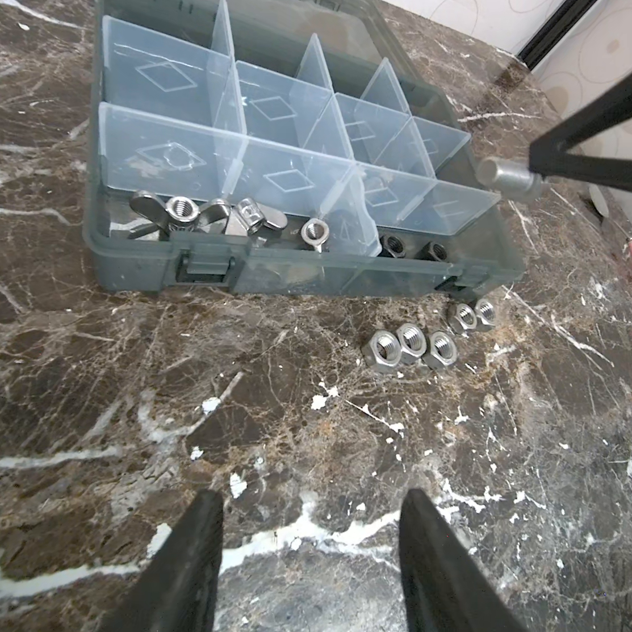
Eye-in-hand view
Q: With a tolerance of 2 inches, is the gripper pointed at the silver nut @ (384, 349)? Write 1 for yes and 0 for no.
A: 0
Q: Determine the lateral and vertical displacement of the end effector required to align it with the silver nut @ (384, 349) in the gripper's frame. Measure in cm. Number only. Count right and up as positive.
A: 5.4, -6.3
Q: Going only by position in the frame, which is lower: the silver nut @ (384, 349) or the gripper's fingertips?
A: the gripper's fingertips
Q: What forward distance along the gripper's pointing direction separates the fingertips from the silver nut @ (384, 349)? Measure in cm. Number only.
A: 16.0
